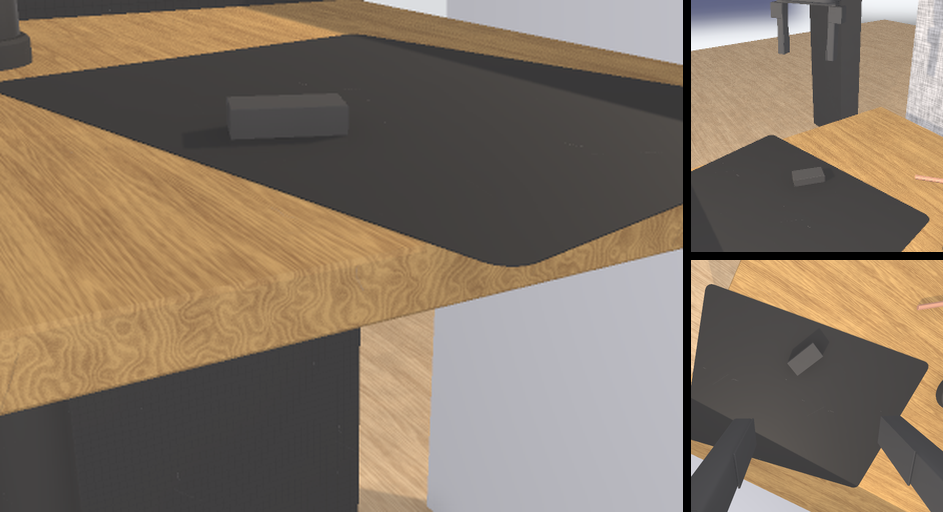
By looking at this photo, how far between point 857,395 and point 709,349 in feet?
1.07

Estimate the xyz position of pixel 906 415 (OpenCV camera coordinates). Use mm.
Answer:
(198, 65, 425)

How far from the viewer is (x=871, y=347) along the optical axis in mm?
370

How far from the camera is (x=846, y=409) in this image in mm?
412

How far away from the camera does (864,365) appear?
38.1cm

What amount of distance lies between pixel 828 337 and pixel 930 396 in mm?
255

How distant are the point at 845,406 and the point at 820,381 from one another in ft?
0.27

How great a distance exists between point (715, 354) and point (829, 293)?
0.839 feet

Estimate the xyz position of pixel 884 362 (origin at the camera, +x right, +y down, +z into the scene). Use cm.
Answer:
(13.6, -4.8, 38.2)

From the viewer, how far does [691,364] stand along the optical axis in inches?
43.79

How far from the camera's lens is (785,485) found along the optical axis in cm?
47.7

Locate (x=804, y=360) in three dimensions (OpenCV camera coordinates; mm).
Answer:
(-26, -51, 353)

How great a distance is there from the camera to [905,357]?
381mm

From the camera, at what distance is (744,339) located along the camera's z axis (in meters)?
0.35

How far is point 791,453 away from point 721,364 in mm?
267

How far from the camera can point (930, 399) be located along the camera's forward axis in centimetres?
41.6

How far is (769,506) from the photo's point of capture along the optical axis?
1.985 ft
